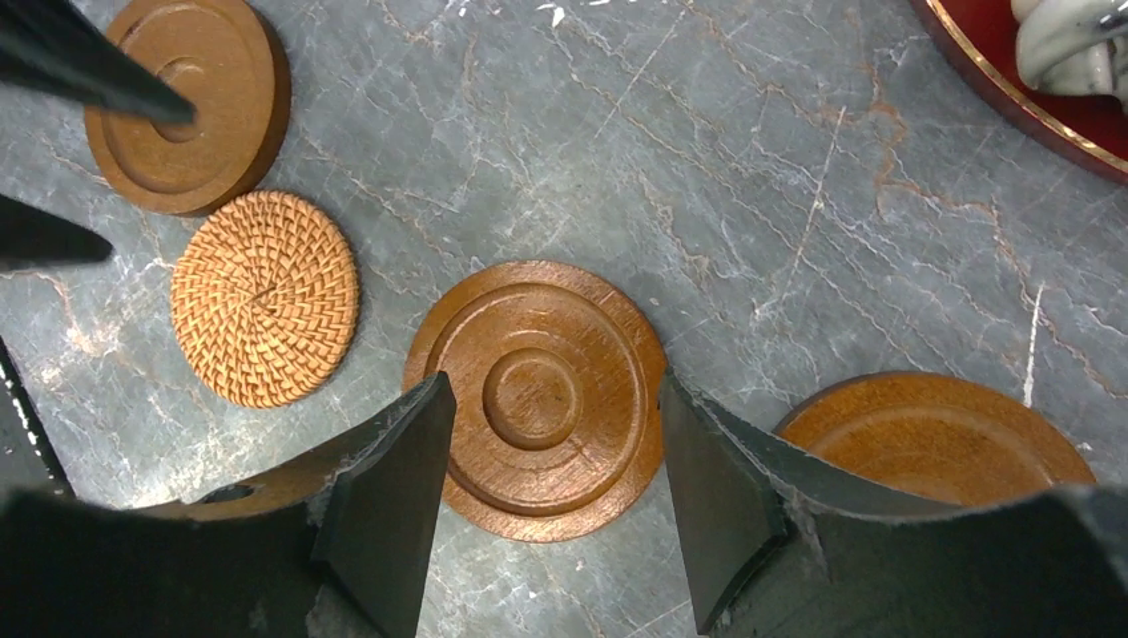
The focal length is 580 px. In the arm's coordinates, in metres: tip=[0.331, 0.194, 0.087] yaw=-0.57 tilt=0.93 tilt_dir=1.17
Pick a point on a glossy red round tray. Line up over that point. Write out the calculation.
Glossy red round tray: pixel (1079, 125)
Spot straight below the gripper: (597, 369)
Offset right in the picture ≈ 0.153 m
Offset up in the picture ≈ 0.078 m
Picture right, in the arm's axes = (cos(yaw), sin(yaw)) = (cos(-0.57), sin(-0.57)) = (0.842, -0.540)
Picture up, in the arm's axes = (-sin(yaw), cos(yaw)) = (0.540, 0.842)
Move = offset right × picture right + offset up × picture up = 0.153 × (0.842, -0.540) + 0.078 × (0.540, 0.842) = (0.171, -0.017) m
Goal = tip + move = (0.331, 0.194) + (0.171, -0.017) = (0.502, 0.177) m
Distance to move = √(0.171² + (-0.017)²) = 0.172 m
Lined up already (within 0.02 m)? 0.172 ≥ 0.02, so no
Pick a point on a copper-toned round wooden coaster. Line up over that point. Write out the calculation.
Copper-toned round wooden coaster: pixel (205, 43)
Spot straight below the gripper: (597, 369)
Offset right in the picture ≈ -0.183 m
Offset up in the picture ≈ 0.148 m
Picture right, in the arm's axes = (cos(yaw), sin(yaw)) = (cos(-0.57), sin(-0.57)) = (0.842, -0.540)
Picture up, in the arm's axes = (-sin(yaw), cos(yaw)) = (0.540, 0.842)
Move = offset right × picture right + offset up × picture up = -0.183 × (0.842, -0.540) + 0.148 × (0.540, 0.842) = (-0.074, 0.223) m
Goal = tip + move = (0.331, 0.194) + (-0.074, 0.223) = (0.257, 0.417) m
Distance to move = √((-0.074)² + 0.223²) = 0.235 m
Lined up already (within 0.02 m)? 0.235 ≥ 0.02, so no
